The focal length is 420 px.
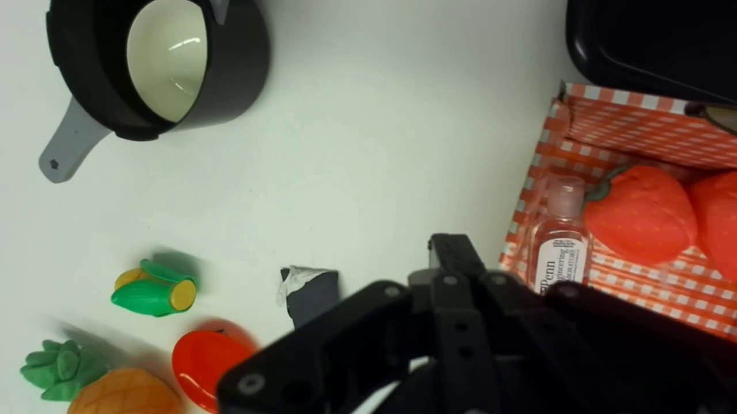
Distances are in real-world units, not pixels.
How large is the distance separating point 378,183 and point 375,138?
3.2 cm

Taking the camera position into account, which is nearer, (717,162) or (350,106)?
(717,162)

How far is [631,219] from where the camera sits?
0.733ft

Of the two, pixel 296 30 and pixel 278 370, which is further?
pixel 296 30

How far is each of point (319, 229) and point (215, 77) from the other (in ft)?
0.449

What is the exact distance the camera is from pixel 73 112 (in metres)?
0.277

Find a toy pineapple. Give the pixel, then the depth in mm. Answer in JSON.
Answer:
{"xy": [124, 394], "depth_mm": 375}

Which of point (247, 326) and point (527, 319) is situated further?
point (247, 326)

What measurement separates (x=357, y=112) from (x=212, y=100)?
0.316 feet

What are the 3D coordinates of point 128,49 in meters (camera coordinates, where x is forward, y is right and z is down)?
(0.291, -0.167, -0.109)

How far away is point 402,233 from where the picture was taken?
1.022ft

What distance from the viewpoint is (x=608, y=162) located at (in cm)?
25.8

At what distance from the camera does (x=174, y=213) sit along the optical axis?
36.6 centimetres

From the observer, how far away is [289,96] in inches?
12.15

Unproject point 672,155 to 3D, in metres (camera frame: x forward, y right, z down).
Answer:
(0.228, 0.162, -0.028)

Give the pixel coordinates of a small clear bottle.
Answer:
(561, 247)

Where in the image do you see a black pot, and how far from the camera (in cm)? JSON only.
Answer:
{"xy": [242, 69], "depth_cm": 26.6}

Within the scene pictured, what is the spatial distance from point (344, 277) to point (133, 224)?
203 mm

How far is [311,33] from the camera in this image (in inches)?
11.51

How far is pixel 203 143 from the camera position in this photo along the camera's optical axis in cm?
33.9
